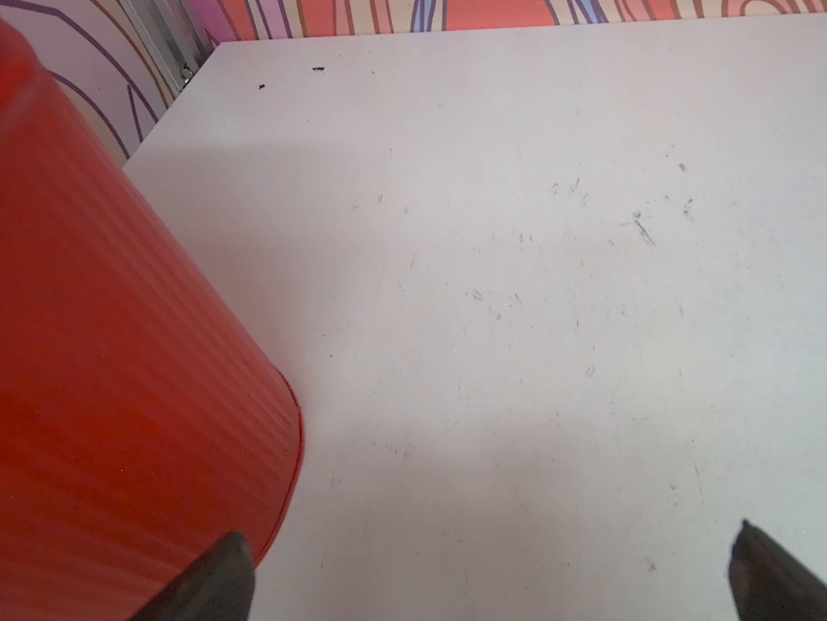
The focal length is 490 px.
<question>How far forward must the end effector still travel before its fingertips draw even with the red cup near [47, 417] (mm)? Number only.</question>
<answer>8</answer>
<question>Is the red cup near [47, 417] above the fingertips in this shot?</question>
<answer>yes</answer>
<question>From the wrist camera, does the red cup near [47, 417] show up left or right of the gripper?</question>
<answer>left</answer>
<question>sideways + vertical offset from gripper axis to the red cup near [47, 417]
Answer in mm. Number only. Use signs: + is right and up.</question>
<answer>[-81, 27]</answer>
